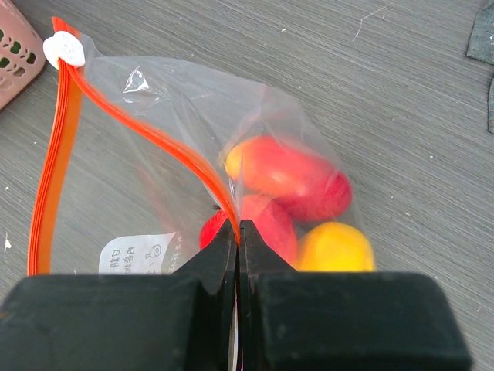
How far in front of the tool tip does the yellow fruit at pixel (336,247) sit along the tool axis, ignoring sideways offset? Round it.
4cm more.
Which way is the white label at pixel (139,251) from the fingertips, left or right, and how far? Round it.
11cm left, approximately.
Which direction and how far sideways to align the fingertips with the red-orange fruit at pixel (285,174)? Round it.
Roughly 4cm right for the red-orange fruit at pixel (285,174).
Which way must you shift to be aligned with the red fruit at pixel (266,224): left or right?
Right, as far as I can tell.
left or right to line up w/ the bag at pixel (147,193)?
Left, as far as I can tell.
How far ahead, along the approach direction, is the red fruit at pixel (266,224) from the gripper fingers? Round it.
The red fruit at pixel (266,224) is 5cm ahead.
